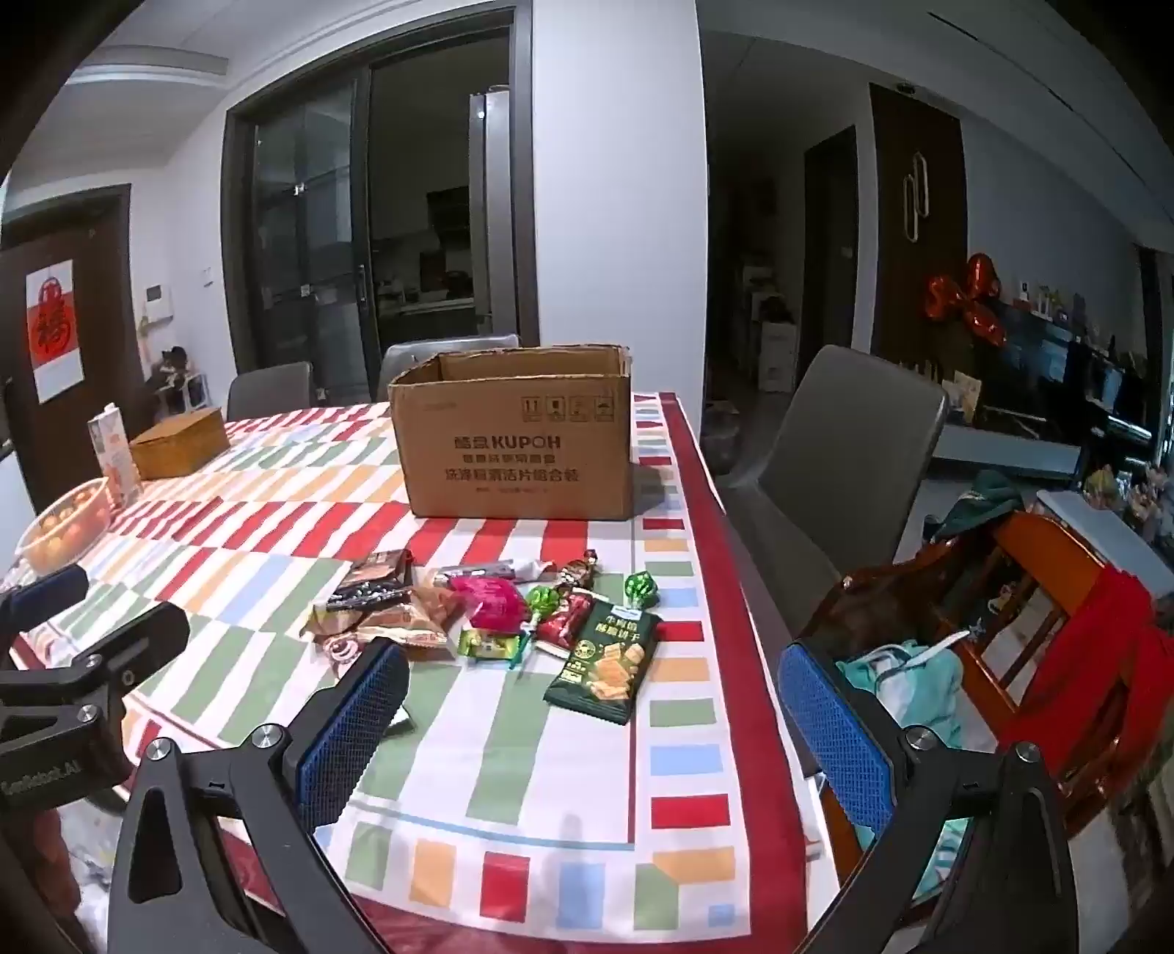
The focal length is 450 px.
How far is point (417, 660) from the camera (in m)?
0.295
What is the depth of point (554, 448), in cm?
41.2
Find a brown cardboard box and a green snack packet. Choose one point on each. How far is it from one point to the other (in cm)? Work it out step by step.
Brown cardboard box: pixel (523, 432), depth ~ 40.6 cm
Green snack packet: pixel (609, 660), depth ~ 27.9 cm
Offset across the image ~ 18.2 cm
Depth offset = 40.6 - 27.9 = 12.7 cm
Straight-line distance = sqrt(offset across the image**2 + depth offset**2) = sqrt(18.2**2 + 12.7**2) = 22.2 cm
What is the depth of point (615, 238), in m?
1.342
